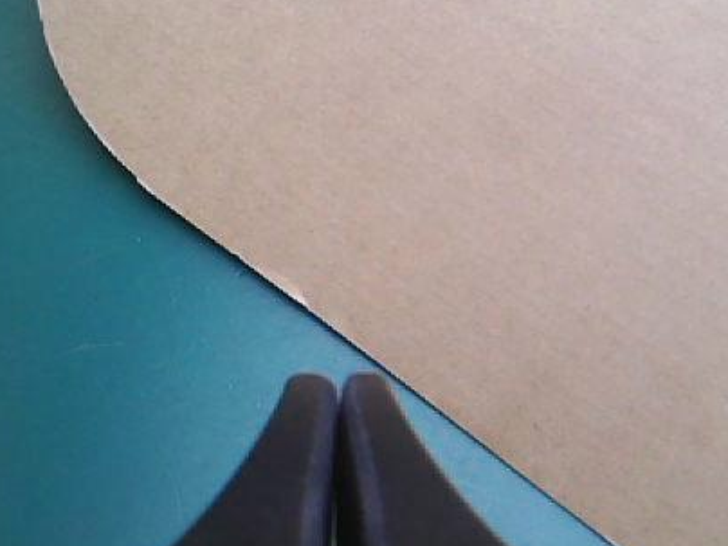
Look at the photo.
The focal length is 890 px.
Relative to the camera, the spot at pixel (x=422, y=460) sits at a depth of 97 millimeters.
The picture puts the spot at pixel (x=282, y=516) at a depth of 85 millimeters.
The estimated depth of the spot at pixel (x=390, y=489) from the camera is 91 millimeters.
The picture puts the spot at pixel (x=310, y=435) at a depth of 101 millimeters.
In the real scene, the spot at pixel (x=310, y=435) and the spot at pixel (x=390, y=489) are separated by 14 millimeters, point to point.
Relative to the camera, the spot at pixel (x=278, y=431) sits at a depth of 102 millimeters.
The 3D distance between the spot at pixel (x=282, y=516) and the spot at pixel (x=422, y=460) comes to 19 millimeters.
